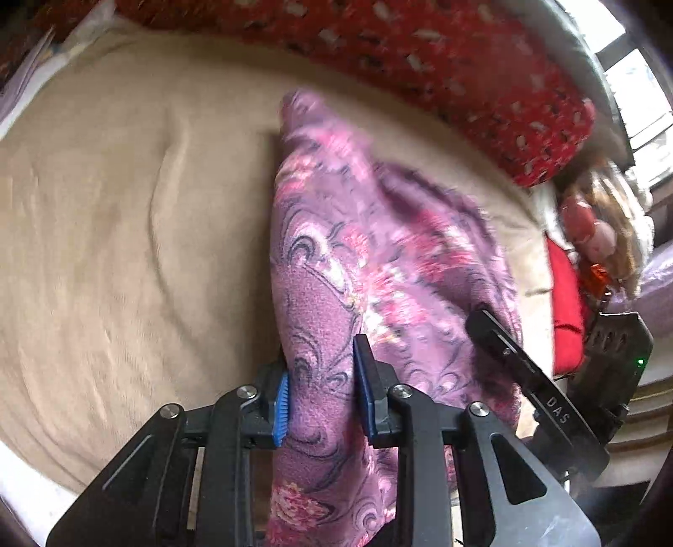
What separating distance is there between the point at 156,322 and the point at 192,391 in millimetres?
50

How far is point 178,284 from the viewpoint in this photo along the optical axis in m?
0.15

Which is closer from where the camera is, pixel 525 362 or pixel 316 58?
pixel 525 362

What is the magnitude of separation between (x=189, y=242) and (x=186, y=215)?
2.2 centimetres

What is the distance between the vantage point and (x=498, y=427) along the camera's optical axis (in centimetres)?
5.1

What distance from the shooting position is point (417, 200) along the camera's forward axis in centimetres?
18.8

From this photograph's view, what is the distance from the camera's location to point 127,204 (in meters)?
0.15

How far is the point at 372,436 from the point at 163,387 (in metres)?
0.14

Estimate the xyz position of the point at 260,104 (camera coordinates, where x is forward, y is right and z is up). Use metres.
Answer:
(0.220, -0.070, 0.179)

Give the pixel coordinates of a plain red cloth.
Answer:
[566,303]

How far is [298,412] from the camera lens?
83 millimetres

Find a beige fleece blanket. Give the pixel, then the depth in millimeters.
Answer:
(126,252), 140 millimeters

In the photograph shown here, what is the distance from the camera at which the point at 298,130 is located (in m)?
0.16

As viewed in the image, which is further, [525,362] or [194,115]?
[194,115]

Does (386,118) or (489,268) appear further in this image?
(386,118)

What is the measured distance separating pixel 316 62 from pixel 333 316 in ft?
1.24

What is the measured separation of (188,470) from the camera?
5.0 cm

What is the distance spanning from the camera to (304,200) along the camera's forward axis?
12.3 cm

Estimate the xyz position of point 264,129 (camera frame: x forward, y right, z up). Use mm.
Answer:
(211, -59, 138)
